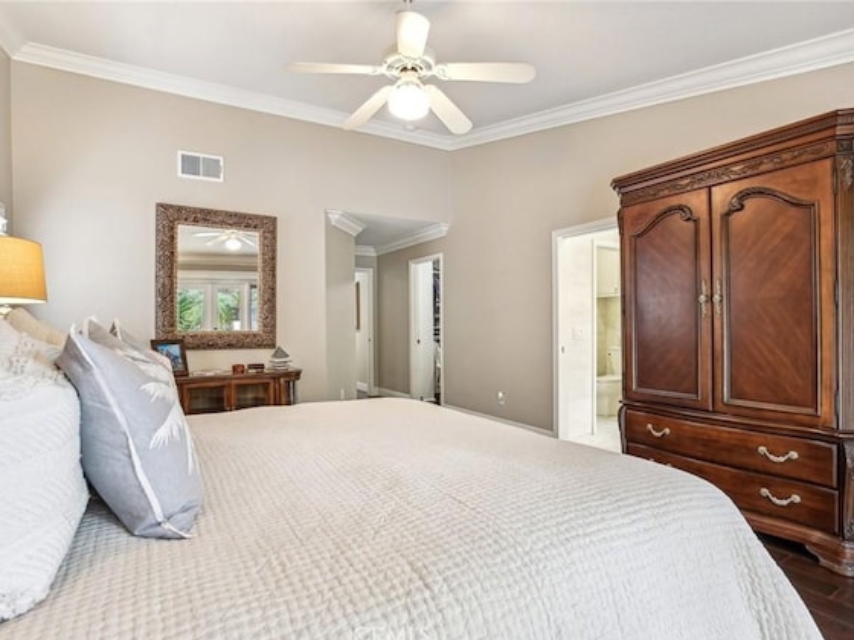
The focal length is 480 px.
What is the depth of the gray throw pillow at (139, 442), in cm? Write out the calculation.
Opposite edges: (96, 322), (145, 537)
True span ≈ 40.9 cm
Apparent span = √((145 − 96)² + (537 − 322)²) = 221 px
Distance = focal length × true span ÷ apparent span = 480 × 40.9 ÷ 221 = 88.8 cm
